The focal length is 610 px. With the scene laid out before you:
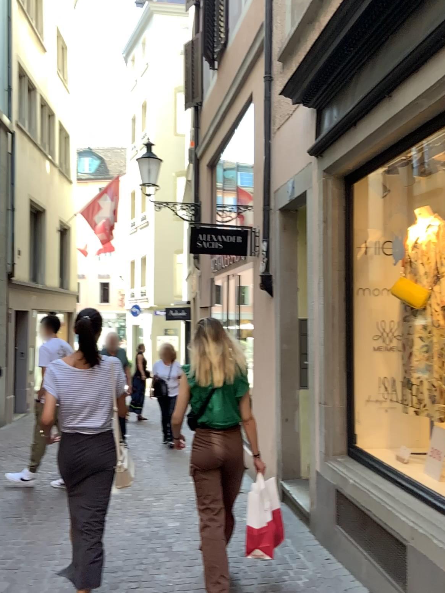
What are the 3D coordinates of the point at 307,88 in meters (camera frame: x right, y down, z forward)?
(0.57, -1.41, 4.15)

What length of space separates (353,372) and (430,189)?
1442 millimetres

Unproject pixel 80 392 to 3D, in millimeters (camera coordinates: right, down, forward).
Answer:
(-772, 524, 3344)

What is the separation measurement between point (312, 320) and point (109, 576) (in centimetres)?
219

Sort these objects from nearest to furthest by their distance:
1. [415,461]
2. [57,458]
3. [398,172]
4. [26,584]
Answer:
[57,458], [26,584], [415,461], [398,172]

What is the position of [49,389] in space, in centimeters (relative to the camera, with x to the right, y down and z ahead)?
(-95, 51, 337)

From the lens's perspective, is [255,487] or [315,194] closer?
[255,487]

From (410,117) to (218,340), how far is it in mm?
1593

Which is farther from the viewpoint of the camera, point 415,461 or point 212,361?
point 415,461

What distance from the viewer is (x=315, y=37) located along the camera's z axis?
3730mm

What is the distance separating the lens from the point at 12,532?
471 centimetres

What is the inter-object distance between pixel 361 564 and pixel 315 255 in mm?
2097

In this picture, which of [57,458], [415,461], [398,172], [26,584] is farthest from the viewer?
[398,172]

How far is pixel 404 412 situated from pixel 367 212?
146 cm

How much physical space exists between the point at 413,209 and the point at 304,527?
8.33 feet

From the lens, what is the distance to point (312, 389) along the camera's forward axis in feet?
14.8

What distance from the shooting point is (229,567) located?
3973mm

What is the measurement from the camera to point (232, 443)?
3596 millimetres

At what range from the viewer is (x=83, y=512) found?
11.0ft

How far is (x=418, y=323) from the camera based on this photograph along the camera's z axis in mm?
3863

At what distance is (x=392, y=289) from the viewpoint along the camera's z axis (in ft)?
13.6

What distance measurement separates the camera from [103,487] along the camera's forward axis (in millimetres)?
3348

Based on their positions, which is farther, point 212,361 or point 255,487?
point 255,487
